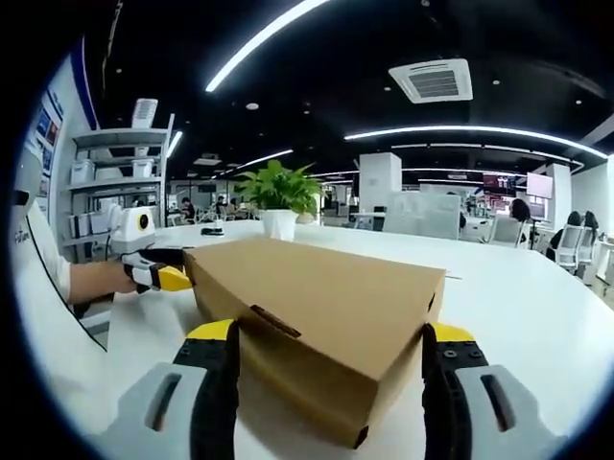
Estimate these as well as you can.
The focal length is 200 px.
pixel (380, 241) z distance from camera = 0.86 m.
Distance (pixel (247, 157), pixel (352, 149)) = 2.94 m.
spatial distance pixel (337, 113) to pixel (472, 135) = 3.04 m.
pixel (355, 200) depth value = 5.41 m.
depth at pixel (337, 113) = 3.18 m.
